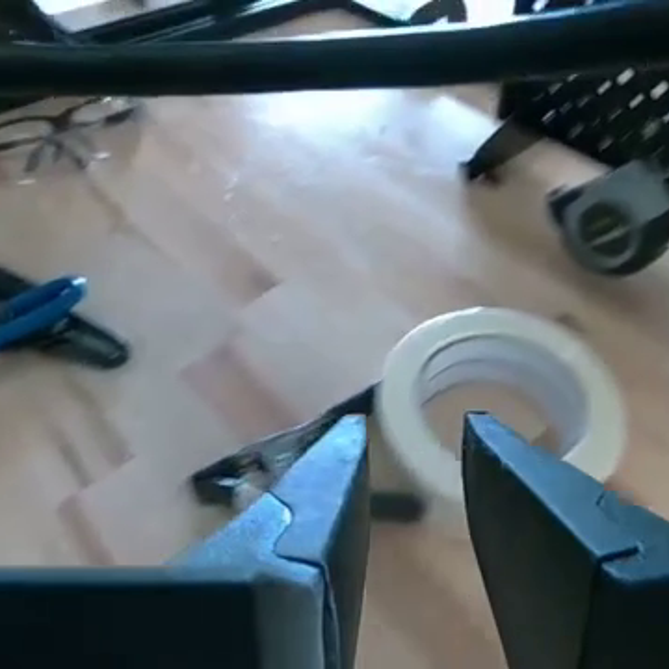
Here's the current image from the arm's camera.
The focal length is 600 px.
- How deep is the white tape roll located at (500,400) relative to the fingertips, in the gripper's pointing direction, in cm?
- 20.1 cm.
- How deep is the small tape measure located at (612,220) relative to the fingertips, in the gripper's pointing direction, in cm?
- 24.2 cm.
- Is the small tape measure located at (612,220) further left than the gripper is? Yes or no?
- No.
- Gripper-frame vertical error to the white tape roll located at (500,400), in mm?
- Down by 93 mm.
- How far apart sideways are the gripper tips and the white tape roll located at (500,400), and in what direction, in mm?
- Right by 65 mm.
